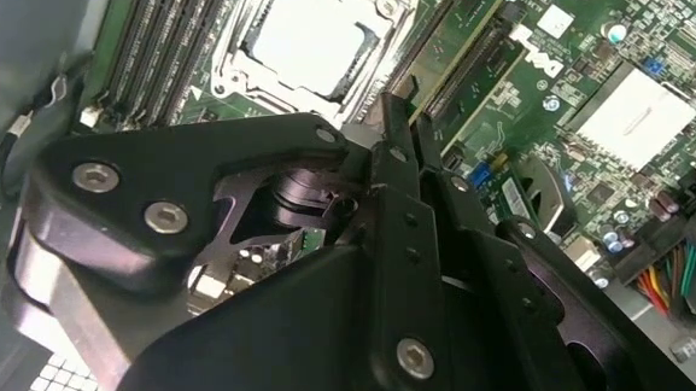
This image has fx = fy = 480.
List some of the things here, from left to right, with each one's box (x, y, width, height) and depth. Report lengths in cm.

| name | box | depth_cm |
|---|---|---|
| black memory slot | [425, 17, 86, 102] | 22.1 |
| silver cylindrical capacitor | [601, 22, 27, 23] | 21.8 |

